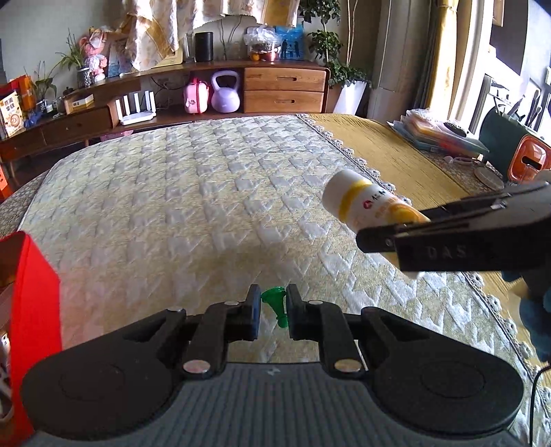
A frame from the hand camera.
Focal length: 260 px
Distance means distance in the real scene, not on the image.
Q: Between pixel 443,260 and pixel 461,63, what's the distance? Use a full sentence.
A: The real-world distance between pixel 443,260 and pixel 461,63 is approximately 178.0 centimeters.
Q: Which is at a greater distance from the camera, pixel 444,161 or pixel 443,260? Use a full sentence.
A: For pixel 444,161 versus pixel 443,260, the deeper object is pixel 444,161.
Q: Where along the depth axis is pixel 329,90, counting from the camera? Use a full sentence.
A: The distance from the camera to pixel 329,90 is 142.7 centimeters.
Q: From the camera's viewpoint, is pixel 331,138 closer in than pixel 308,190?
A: no
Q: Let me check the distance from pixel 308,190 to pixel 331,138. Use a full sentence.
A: As the crow flies, pixel 308,190 to pixel 331,138 is 18.3 centimeters.
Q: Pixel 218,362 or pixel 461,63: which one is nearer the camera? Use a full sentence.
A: Looking at pixel 218,362 and pixel 461,63, the camera sits closer to pixel 218,362.
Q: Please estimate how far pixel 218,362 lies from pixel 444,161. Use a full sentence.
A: The direct distance between pixel 218,362 and pixel 444,161 works out to 54.8 centimeters.
